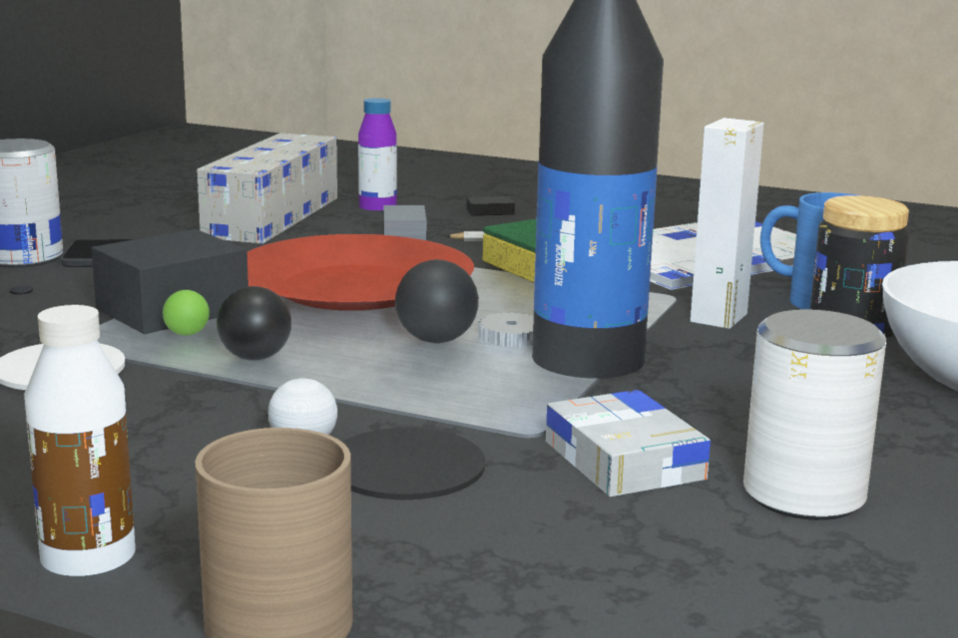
how far between the ball seen at x=253, y=323 and pixel x=76, y=563
[1] 31.0cm
[2] 48.7cm
Answer: 1
For this image, determine the depth of the box seen at x=267, y=186.
[1] 189.8cm
[2] 134.4cm
Answer: 2
Does the ball seen at x=253, y=323 sit beyond the 60cm mark from the camera?
[1] Yes
[2] No
Answer: 1
What depth does the camera see the plate seen at x=343, y=268 at?
[1] 124.6cm
[2] 227.5cm
Answer: 1
How far away from the viewer does pixel x=190, y=516 sit?
[1] 77.9cm
[2] 159.4cm
[3] 326.2cm
[4] 667.6cm
Answer: 1
Looking at this photo, is pixel x=335, y=196 farther from the camera than pixel x=334, y=260?
[1] Yes
[2] No
Answer: 1
Give me the depth of pixel x=528, y=634.
[1] 116.8cm
[2] 205.2cm
[3] 360.3cm
[4] 66.5cm
Answer: 4
